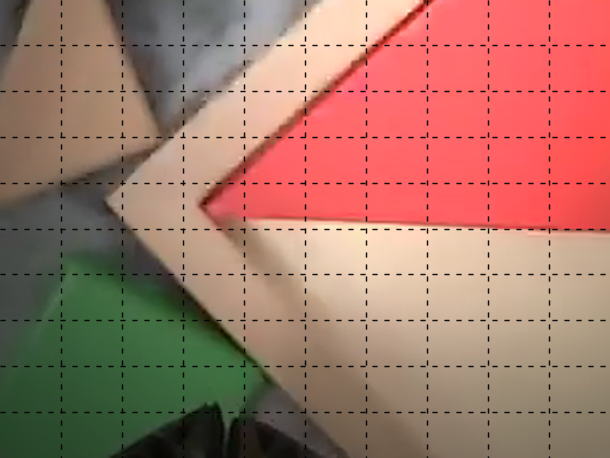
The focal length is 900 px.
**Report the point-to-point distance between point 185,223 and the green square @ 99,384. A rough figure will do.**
approx. 1 inch

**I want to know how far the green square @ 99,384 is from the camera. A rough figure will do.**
approx. 5 inches

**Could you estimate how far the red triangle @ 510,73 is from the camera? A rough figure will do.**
approx. 5 inches

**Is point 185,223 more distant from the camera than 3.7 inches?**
yes

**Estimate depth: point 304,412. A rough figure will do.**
approx. 6 inches

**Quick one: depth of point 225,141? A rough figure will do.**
approx. 5 inches

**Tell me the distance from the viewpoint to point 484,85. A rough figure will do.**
approx. 5 inches

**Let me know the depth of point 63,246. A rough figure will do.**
approx. 6 inches

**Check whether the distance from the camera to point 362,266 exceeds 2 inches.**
yes

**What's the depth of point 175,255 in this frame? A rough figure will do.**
approx. 5 inches

